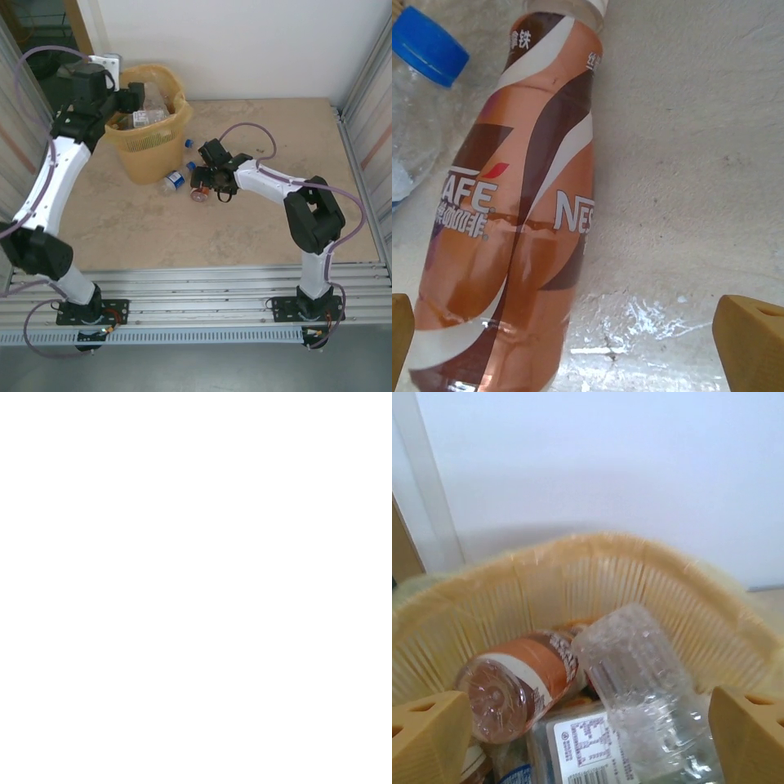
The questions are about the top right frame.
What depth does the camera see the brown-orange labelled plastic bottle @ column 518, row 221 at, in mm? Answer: Estimated at 99 mm.
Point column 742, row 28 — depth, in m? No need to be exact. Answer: Close to 0.14 m.
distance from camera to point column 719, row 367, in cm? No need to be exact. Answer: Approximately 14 cm.
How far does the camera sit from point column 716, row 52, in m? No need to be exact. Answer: Its depth is about 0.14 m.
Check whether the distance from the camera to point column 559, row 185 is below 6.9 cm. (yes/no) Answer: no
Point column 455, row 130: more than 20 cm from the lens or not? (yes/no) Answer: no
